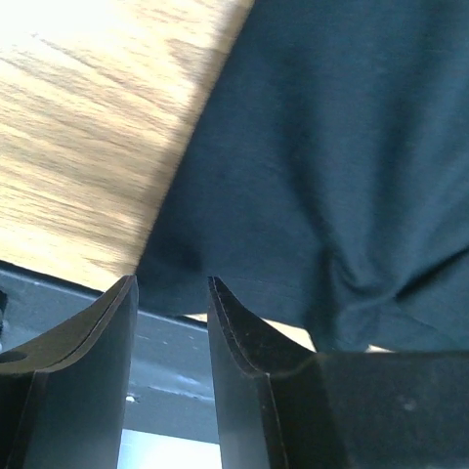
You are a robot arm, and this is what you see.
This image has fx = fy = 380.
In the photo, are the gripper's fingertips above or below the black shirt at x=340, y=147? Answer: Below.
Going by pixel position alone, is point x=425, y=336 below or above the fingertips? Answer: Below.
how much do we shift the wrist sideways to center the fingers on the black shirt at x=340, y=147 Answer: 5.8 centimetres to the right.
